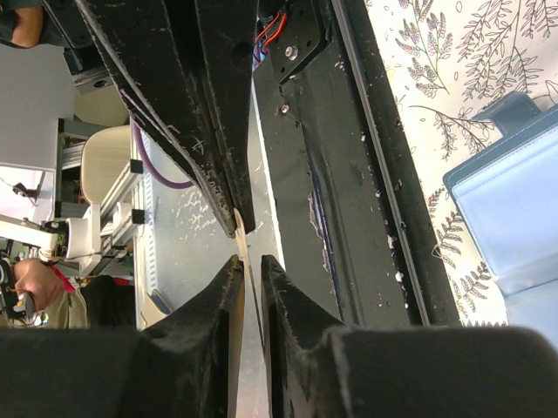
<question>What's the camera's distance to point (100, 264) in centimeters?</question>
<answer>92.5 centimetres</answer>
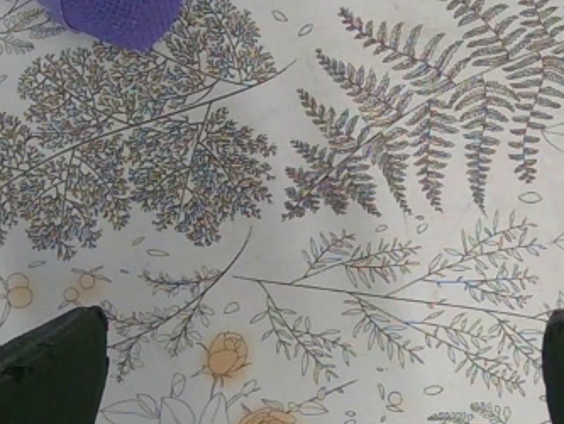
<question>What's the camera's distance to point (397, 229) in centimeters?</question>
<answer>30.1 centimetres</answer>
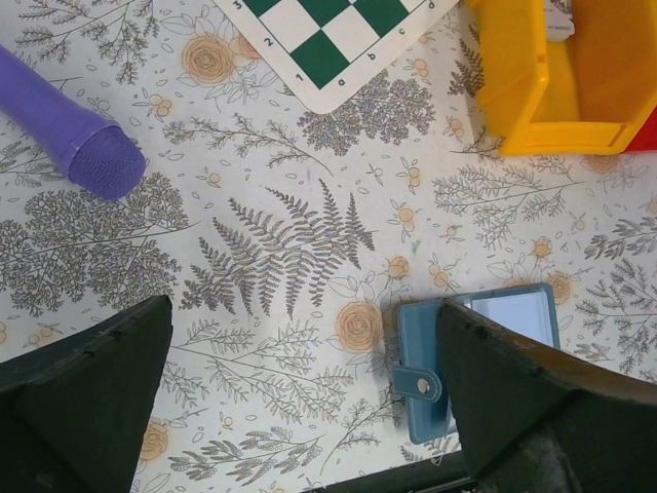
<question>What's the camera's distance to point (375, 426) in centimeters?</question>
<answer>34.3 centimetres</answer>
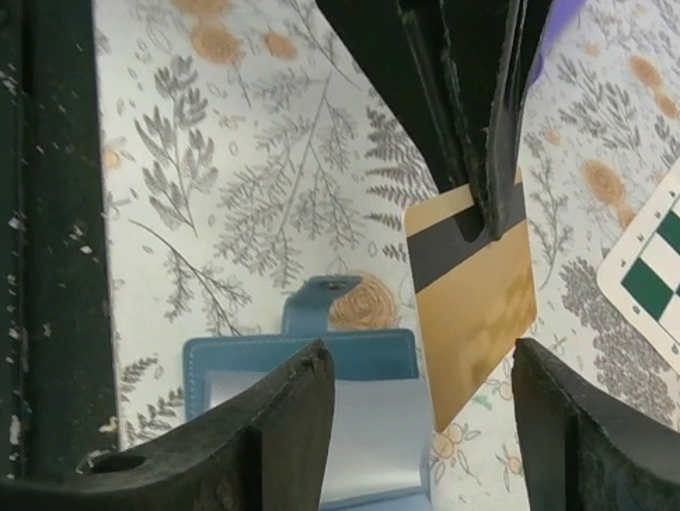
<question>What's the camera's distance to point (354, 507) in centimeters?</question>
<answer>24.7 centimetres</answer>
